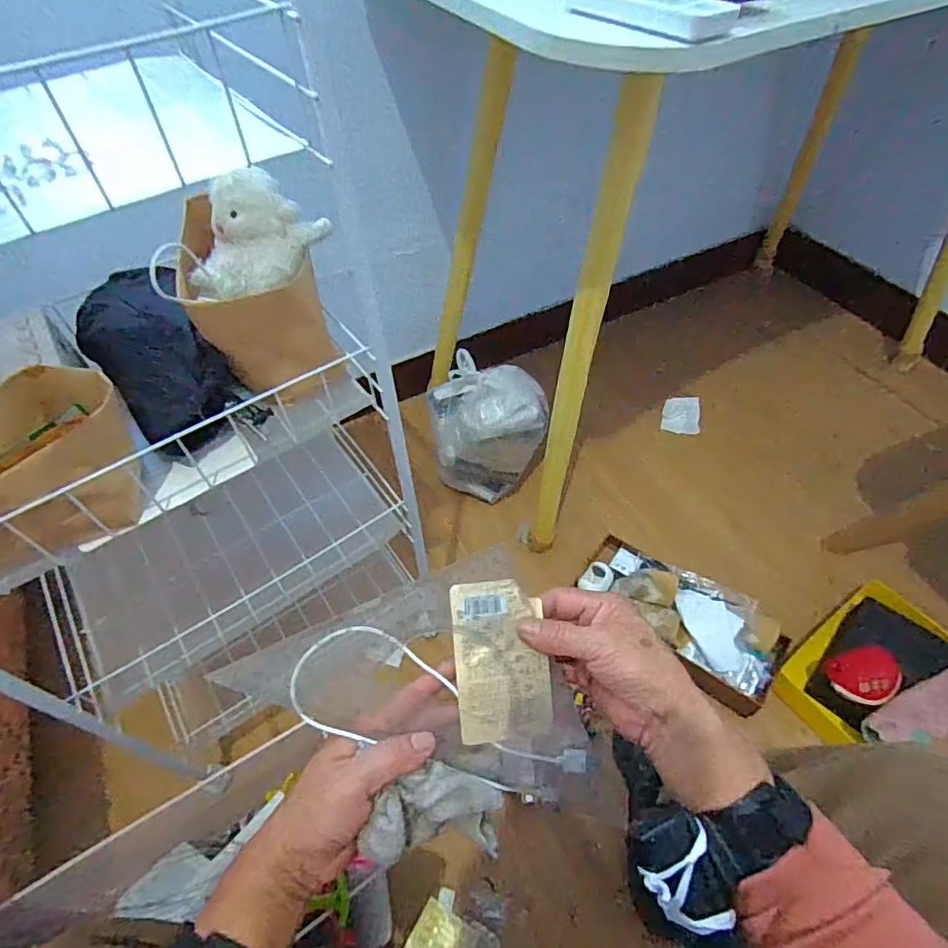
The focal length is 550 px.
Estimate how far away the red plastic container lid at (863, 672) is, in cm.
71.6
